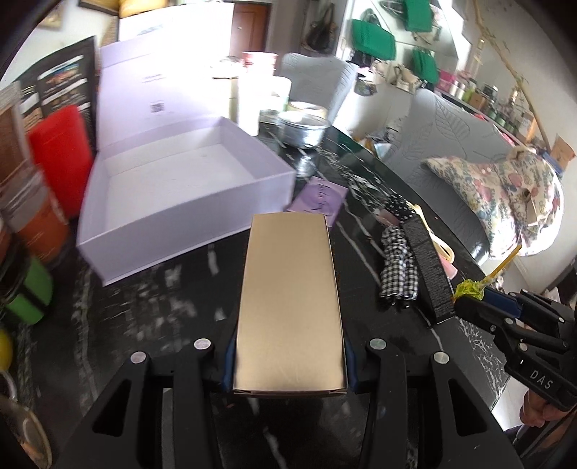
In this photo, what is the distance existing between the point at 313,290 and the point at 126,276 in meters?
0.18

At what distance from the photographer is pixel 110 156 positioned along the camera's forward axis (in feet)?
0.80

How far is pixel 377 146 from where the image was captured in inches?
64.32

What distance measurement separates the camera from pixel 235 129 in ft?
0.98

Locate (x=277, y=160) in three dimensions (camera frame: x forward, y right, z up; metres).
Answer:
(0.235, -0.011, 0.094)

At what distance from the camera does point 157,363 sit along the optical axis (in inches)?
2.62

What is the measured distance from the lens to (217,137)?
13.62 inches

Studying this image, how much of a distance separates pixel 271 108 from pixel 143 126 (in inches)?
11.32

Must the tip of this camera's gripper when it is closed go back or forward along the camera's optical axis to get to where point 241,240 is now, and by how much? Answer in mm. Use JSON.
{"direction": "forward", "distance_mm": 92}

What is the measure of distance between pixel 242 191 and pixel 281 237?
0.312 ft

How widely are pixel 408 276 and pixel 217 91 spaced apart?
1.426 feet

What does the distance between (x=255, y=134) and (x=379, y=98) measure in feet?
6.85

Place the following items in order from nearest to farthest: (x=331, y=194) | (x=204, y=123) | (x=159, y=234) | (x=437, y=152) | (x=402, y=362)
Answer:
(x=402, y=362)
(x=159, y=234)
(x=331, y=194)
(x=204, y=123)
(x=437, y=152)

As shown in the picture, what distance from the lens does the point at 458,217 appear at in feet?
1.29

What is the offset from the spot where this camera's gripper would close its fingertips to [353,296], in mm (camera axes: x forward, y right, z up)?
(66, 62, -14)

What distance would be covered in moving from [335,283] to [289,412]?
10.6 cm

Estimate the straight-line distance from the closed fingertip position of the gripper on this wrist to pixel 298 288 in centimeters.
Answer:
3.6

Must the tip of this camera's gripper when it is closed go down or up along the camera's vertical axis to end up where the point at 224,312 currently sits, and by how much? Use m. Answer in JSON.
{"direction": "down", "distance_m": 0.021}

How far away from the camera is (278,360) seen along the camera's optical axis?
7.7 cm

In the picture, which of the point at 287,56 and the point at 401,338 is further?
the point at 287,56

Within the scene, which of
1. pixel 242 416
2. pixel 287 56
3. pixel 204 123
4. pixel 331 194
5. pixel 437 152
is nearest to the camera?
pixel 242 416

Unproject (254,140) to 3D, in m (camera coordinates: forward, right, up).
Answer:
(0.264, -0.043, 0.136)

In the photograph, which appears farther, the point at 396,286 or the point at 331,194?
the point at 331,194

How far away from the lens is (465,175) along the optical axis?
32.0cm

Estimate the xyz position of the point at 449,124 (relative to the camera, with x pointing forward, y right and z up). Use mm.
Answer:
(395, 421, 312)

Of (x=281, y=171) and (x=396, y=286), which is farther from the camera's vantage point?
(x=281, y=171)

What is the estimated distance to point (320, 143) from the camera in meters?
0.42
